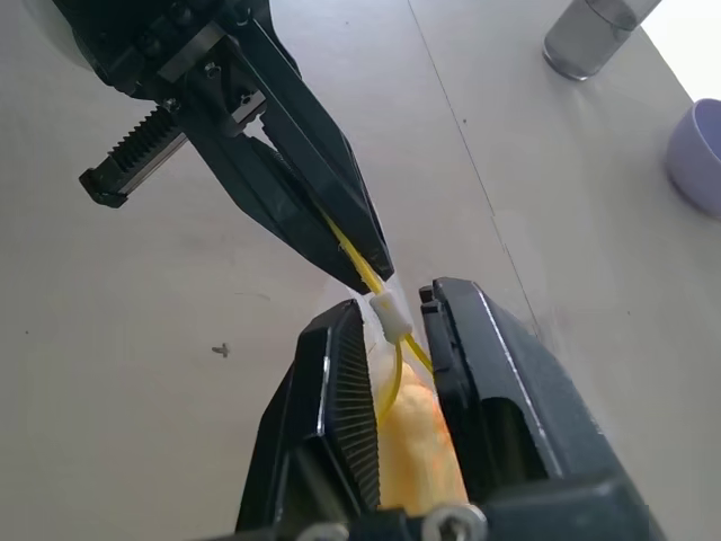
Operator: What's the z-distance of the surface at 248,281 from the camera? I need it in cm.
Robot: About 25 cm
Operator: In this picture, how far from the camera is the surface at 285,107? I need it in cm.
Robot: About 12 cm
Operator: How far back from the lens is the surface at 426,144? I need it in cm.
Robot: About 36 cm
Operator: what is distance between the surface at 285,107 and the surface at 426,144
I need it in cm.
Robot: About 26 cm
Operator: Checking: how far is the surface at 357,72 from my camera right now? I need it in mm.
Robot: About 372 mm
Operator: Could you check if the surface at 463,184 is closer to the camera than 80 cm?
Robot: Yes
